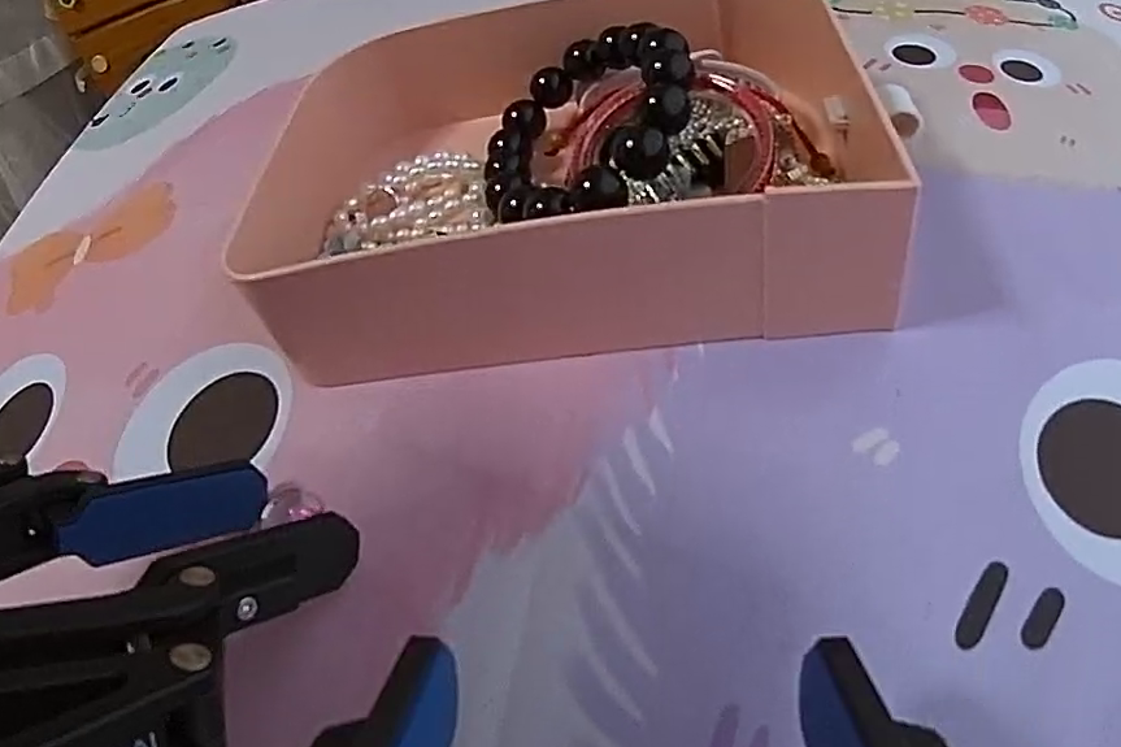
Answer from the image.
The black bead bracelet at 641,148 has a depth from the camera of 19.4 centimetres.
